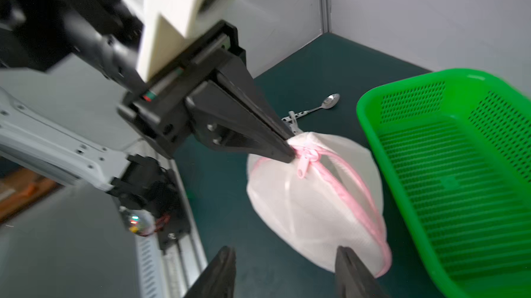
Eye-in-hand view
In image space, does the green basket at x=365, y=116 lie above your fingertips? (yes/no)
yes
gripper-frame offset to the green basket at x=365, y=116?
right: 158 mm, down: 41 mm, forward: 312 mm
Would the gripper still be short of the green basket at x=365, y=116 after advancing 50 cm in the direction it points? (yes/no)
no
